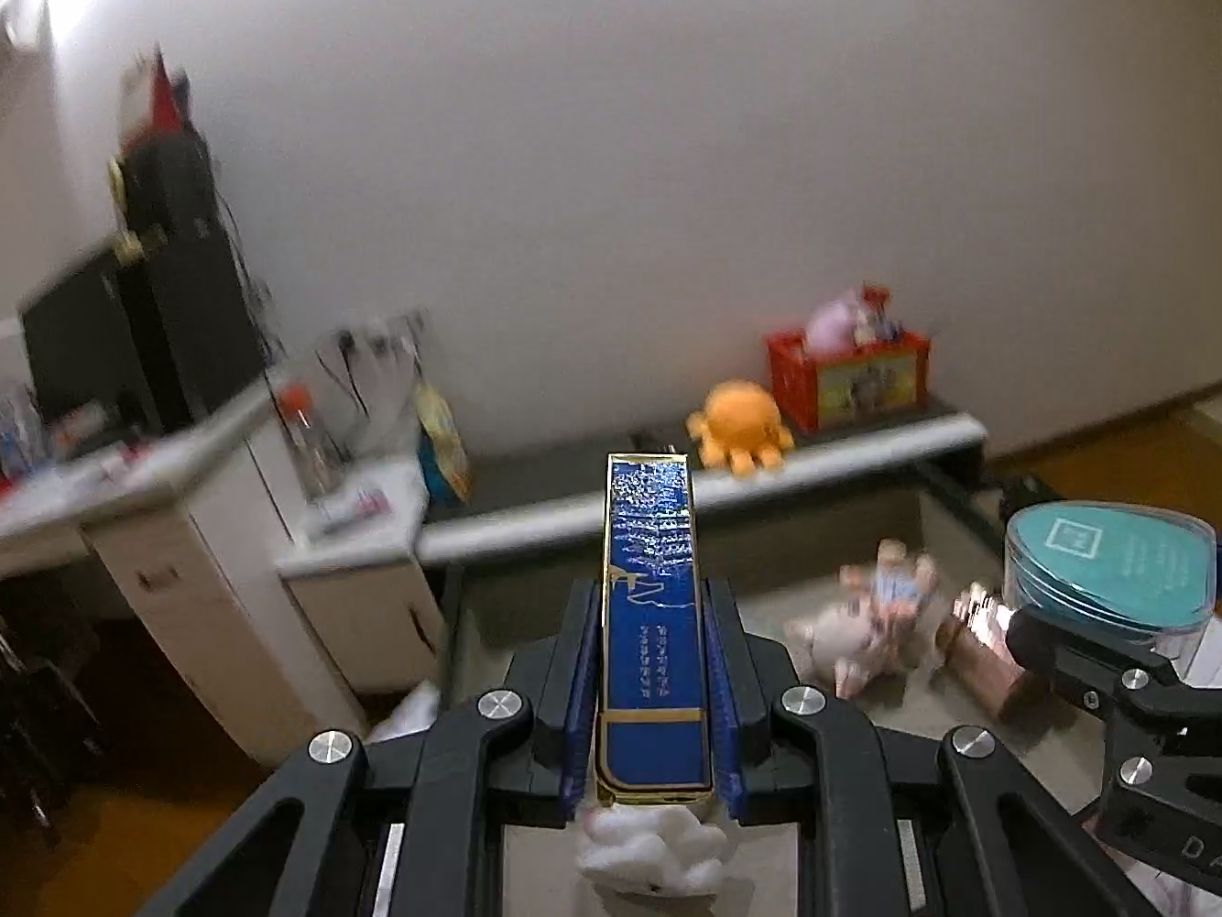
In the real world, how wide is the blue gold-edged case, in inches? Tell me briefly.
About 0.7 inches.
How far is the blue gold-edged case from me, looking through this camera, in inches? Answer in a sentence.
The blue gold-edged case sits about 3.7 inches away.
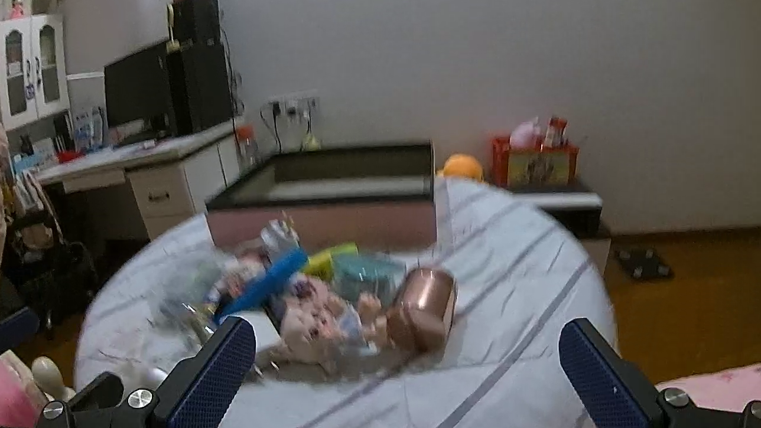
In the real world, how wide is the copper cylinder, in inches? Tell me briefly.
About 1.7 inches.
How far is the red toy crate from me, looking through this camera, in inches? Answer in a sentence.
The red toy crate sits about 51.9 inches away.
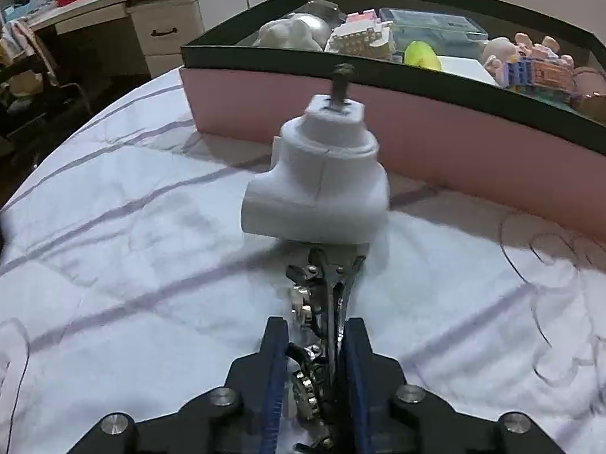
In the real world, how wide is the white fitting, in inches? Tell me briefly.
About 1.7 inches.
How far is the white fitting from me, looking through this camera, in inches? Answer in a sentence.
The white fitting sits about 4.9 inches away.
